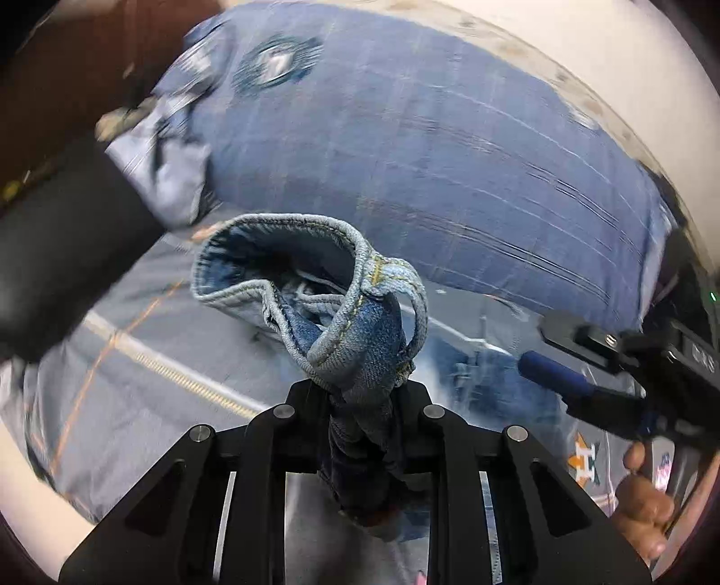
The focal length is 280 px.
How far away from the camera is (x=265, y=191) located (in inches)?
17.89

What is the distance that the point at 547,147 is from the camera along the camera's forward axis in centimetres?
37.4

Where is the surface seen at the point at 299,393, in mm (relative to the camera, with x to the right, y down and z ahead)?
(-20, 34, 89)

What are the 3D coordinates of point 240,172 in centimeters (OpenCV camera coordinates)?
(-21.2, -22.3, 43.8)

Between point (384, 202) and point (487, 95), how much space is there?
0.937ft

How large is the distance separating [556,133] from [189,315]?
0.67m

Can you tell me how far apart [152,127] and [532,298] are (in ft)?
2.64

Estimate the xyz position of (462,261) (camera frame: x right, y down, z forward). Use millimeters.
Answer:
(191, -61, 473)

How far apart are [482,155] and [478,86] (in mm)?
136

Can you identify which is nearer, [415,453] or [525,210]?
[415,453]

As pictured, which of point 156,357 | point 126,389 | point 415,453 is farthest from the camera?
point 156,357

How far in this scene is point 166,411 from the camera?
198mm

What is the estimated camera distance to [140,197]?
0.32m

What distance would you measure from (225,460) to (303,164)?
18.00 inches

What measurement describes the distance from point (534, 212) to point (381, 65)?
0.38 m

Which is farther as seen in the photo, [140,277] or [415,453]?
[140,277]

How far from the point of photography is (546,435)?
266 millimetres

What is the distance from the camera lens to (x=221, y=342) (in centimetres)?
26.9

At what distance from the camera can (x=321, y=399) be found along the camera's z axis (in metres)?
0.09

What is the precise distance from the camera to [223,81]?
367 millimetres

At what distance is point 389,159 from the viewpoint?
1.362ft

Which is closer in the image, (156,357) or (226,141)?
(156,357)

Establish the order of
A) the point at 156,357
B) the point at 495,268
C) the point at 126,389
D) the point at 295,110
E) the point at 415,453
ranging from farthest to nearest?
1. the point at 495,268
2. the point at 295,110
3. the point at 156,357
4. the point at 126,389
5. the point at 415,453
